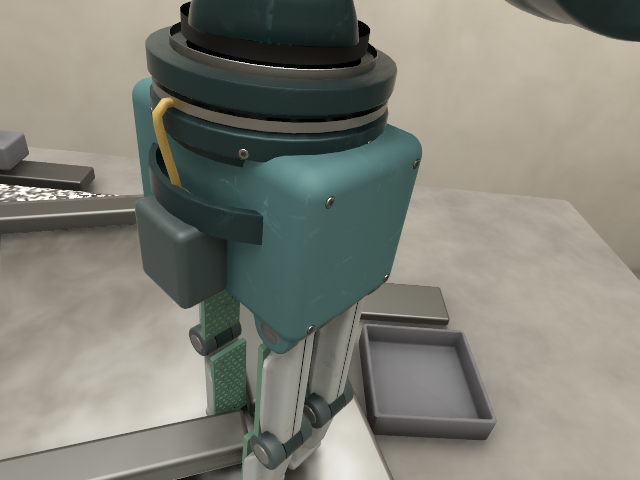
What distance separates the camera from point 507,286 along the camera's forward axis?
55.1 cm

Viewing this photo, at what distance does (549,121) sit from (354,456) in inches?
63.68

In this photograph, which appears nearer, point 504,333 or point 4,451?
point 4,451

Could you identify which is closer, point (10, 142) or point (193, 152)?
point (193, 152)

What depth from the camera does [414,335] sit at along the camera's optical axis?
44.2cm

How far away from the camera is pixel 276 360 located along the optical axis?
0.650 feet

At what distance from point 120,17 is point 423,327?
139.3 centimetres

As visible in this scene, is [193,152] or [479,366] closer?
[193,152]

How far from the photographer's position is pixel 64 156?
0.68 meters

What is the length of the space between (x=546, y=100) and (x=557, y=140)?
0.17 metres

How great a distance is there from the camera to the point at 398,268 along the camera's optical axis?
1.818ft

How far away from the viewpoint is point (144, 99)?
0.18 m

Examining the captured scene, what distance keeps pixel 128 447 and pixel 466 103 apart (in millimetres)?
1548

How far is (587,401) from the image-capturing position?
1.391 feet

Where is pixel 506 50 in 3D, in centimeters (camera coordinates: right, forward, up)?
(59.8, 147.0, 60.8)

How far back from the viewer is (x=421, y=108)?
5.169 ft

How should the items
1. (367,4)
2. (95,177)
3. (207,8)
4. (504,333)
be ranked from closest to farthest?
(207,8) → (504,333) → (95,177) → (367,4)

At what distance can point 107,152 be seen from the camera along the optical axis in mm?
1648

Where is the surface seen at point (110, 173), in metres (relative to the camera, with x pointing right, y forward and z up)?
(-0.299, 0.655, 0.095)

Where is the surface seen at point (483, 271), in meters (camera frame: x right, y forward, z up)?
(0.203, 0.570, -0.039)

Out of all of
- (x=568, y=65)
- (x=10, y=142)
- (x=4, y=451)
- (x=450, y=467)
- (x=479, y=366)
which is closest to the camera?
(x=4, y=451)

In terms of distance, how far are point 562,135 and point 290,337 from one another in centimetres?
176.3

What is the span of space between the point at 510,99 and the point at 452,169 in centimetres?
30.5
